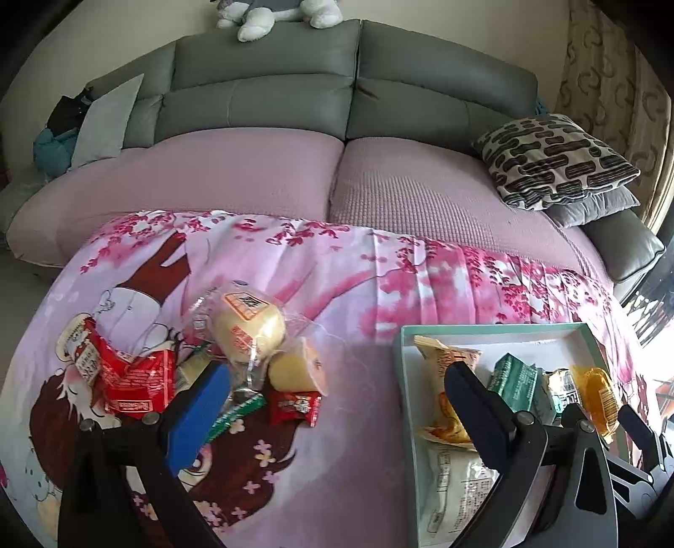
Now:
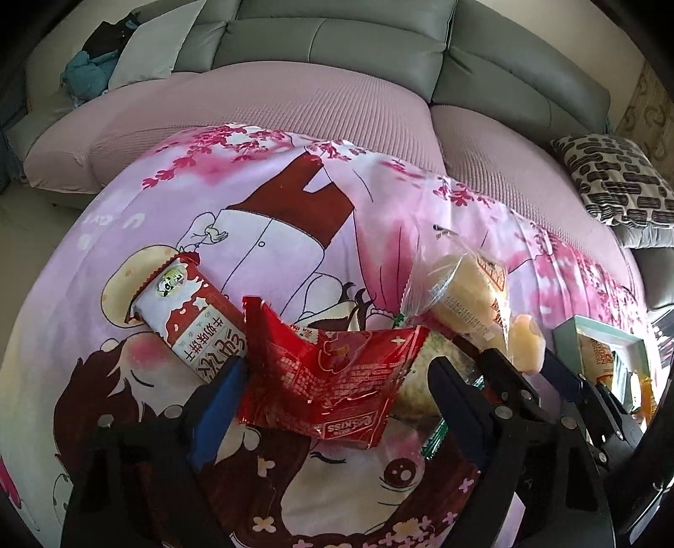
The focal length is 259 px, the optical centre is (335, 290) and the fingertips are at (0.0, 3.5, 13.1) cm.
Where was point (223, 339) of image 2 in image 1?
[93, 360]
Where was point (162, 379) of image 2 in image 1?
[80, 390]
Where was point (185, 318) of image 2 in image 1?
[81, 349]
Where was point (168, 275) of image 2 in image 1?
[77, 329]
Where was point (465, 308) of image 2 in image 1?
[219, 337]
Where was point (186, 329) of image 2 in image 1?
[80, 355]
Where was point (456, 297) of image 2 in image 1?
[213, 330]
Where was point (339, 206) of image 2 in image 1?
[179, 273]
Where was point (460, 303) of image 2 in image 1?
[216, 333]
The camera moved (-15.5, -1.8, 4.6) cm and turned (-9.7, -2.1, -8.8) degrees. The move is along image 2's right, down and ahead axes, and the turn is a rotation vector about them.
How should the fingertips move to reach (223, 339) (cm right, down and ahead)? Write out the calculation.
In image 1: (93, 360)
Lens distortion: too large to triangulate
Depth by eye: about 11.3 cm
Right of the camera: about -5.3 cm
Down from the camera: about 2.4 cm
Offset = (right, down, depth) - fingertips = (-5.3, 2.4, 11.3) - (0.0, 3.5, 13.1) = (-5.3, -1.1, -1.8) cm
Between the fingers? no
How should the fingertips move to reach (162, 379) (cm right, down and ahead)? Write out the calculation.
In image 1: (80, 390)
Lens distortion: too large to triangulate
Depth by eye: about 11.6 cm
Right of the camera: about -9.8 cm
Down from the camera: about 5.0 cm
Offset = (right, down, depth) - fingertips = (-9.8, 5.0, 11.6) - (0.0, 3.5, 13.1) = (-9.8, 1.5, -1.5) cm
Between the fingers? no
